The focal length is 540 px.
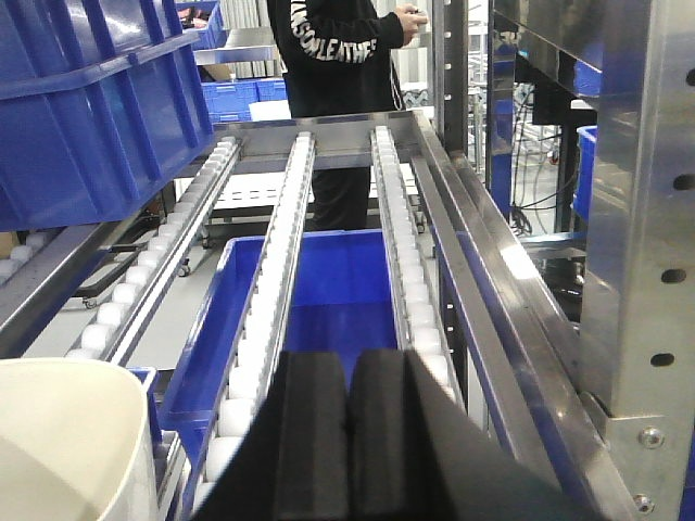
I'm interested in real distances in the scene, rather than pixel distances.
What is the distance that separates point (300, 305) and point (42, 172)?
577mm

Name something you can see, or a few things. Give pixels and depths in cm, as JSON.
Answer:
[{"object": "person", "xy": [327, 55], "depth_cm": 135.6}]

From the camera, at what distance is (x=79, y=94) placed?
22.18 inches

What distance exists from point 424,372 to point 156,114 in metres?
0.702

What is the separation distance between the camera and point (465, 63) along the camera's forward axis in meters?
0.871

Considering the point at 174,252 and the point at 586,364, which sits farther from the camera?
the point at 174,252

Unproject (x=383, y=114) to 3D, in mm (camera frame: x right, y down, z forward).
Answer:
(63, -234, 981)

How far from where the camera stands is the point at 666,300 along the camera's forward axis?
0.921ft

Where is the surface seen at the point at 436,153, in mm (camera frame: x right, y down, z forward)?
(135, -139, 839)

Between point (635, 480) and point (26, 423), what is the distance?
34.6 centimetres

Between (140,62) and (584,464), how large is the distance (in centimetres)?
62.1

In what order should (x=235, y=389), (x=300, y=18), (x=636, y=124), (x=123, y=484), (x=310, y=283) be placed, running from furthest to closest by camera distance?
(x=300, y=18), (x=310, y=283), (x=235, y=389), (x=636, y=124), (x=123, y=484)

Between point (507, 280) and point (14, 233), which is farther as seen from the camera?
point (14, 233)

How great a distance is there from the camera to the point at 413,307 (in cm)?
48.6

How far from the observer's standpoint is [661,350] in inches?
11.43

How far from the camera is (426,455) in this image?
8.0cm

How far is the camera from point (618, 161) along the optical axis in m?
0.276

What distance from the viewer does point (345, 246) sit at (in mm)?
1041
